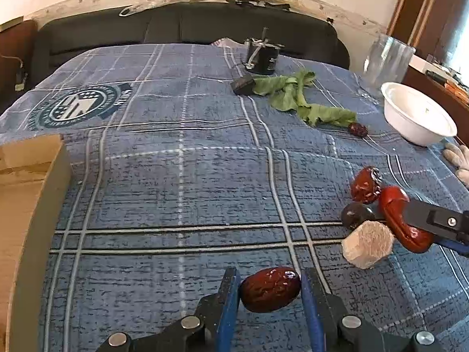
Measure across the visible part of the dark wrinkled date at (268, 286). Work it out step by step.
Actual size ≈ 2.1 cm
Opposite edges: (263, 269), (277, 309)
Apparent size = sqrt((277 - 263)^2 + (309 - 269)^2) = 42 px
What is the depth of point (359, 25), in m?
1.126
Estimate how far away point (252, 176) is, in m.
0.192
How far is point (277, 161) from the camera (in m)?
0.198
